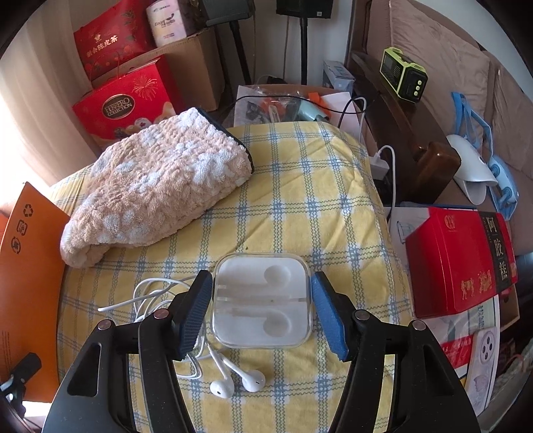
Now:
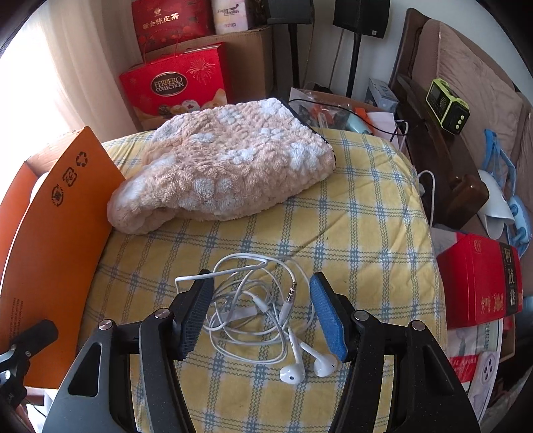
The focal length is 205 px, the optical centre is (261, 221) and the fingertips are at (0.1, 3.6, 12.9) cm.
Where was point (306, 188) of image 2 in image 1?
[221, 197]
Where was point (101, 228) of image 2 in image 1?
[56, 266]
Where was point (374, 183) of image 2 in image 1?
[304, 175]
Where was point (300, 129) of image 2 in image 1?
[214, 135]
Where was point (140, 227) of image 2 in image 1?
[85, 261]
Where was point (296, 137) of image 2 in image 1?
[207, 146]
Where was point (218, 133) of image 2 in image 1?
[138, 159]
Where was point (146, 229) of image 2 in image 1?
[91, 262]
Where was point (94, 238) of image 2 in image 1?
[55, 276]
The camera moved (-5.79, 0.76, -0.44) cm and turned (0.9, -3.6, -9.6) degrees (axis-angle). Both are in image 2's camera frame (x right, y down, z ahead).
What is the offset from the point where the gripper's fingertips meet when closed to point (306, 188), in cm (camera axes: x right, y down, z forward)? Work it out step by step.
In image 1: (221, 197)
Lens distortion: small
Without the rotation = (221, 197) rotated by (-0.9, 3.6, 9.6) degrees = (238, 195)
Disparity in x = 238 − 306 = -68 px
Pixels from centre = 238 − 261 = -23 px
Depth = (focal length × move right − pixels from centre × move ahead) ÷ disparity = (205 × (-5.79) − (-23) × (-0.44)) ÷ (-68) = (-1186.95 − 10.12) ÷ (-68) = -1197.07 ÷ (-68) = 17.6 cm
Right of the camera = (x − centre x) × depth ÷ focal length = (306 − 261) × 17.6 ÷ 205 = 3.9 cm
Down from the camera = (y − centre y) × depth ÷ focal length = (188 − 221) × 17.6 ÷ 205 = -2.8 cm
Offset = (right, down, depth) − fingertips = (3.9, -2.8, 17.6) − (0.1, 3.6, 12.9) = (3.8, -6.4, 4.7) cm
Is that point where the fingertips would close? no
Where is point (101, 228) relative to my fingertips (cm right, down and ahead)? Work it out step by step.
In image 1: (56, 266)
Lens distortion: too large to triangulate
Estimated depth ≈ 15.2 cm
Right of the camera ≈ -15.3 cm
Down from the camera ≈ 0.7 cm
Offset = (right, down, depth) − fingertips = (-15.3, 0.7, 15.2) − (0.1, 3.6, 12.9) = (-15.4, -2.9, 2.3) cm
Is that point where the fingertips would close? no
